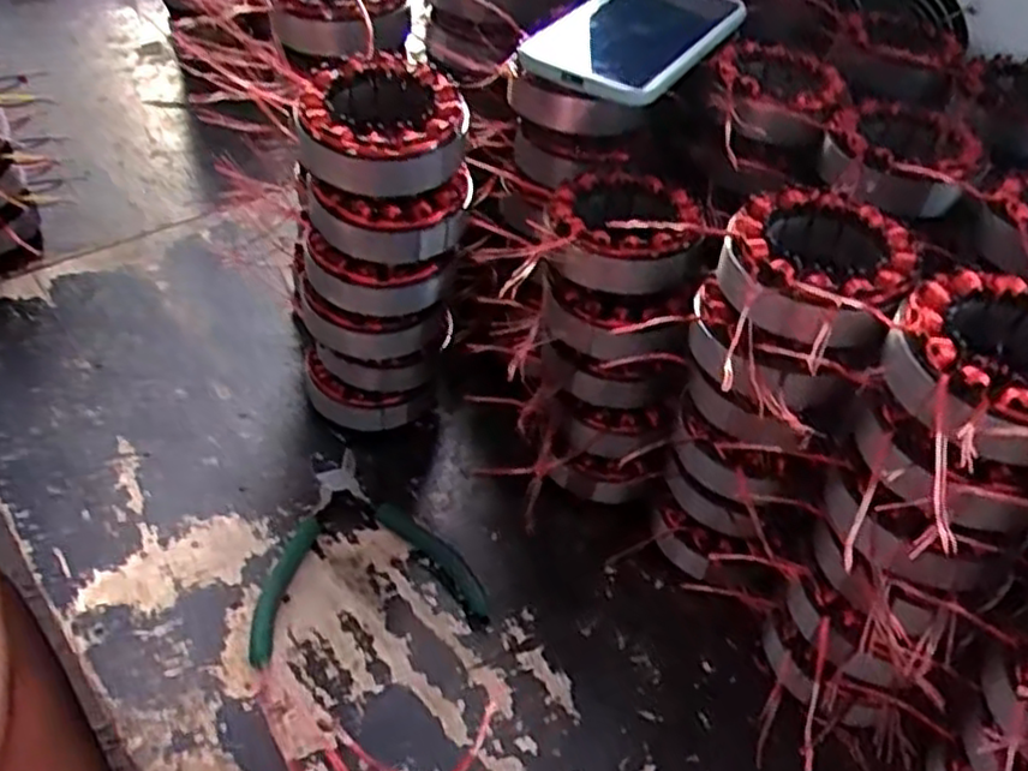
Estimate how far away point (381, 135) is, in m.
0.428
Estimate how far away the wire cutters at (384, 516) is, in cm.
50.3
